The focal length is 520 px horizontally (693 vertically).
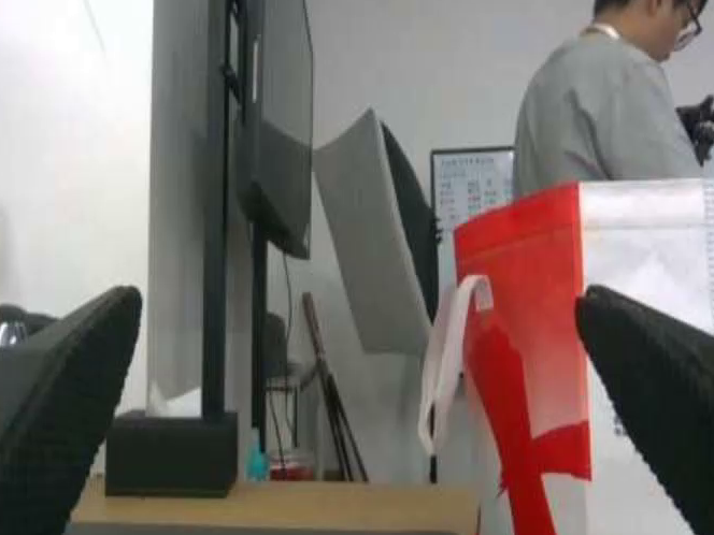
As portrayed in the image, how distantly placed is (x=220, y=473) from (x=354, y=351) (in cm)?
235.0

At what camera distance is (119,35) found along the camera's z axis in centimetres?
99.5

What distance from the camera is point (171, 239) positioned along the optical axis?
1069 mm

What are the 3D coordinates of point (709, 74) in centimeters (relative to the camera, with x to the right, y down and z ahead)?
(193.6, -79.3, 307.4)

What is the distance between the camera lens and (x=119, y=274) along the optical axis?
3.141ft

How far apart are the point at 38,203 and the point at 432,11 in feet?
8.937

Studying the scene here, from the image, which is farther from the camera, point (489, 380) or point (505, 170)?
point (505, 170)

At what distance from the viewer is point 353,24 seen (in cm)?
327.1

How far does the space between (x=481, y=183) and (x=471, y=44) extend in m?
0.739

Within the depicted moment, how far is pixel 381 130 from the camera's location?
180.7 cm

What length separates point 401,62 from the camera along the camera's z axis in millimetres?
3221

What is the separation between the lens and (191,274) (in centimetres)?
117.6

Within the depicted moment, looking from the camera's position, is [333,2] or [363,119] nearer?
[363,119]

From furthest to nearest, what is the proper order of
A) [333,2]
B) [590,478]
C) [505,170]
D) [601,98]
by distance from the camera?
[333,2], [505,170], [601,98], [590,478]

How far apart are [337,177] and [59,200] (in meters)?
1.200

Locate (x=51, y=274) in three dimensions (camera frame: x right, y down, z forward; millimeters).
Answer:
(-585, 10, 955)

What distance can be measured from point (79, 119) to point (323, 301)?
225.4cm

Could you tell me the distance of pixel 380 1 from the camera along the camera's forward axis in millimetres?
3273

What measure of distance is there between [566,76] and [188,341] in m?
0.926

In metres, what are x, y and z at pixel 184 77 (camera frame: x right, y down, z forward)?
(-0.383, -0.315, 1.149)

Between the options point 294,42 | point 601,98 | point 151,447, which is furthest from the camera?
point 294,42

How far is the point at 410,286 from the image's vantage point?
1873mm

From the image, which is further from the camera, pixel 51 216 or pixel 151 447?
pixel 51 216
